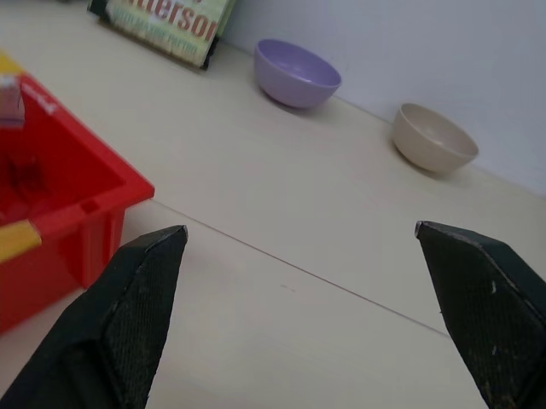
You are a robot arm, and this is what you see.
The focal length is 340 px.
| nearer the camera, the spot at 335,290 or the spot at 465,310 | The spot at 465,310 |
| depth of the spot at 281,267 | 10.9 in |
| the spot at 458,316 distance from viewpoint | 3.2 in |
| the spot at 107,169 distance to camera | 7.2 in |
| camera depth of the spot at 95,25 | 18.3 in |
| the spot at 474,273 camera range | 2.9 in |
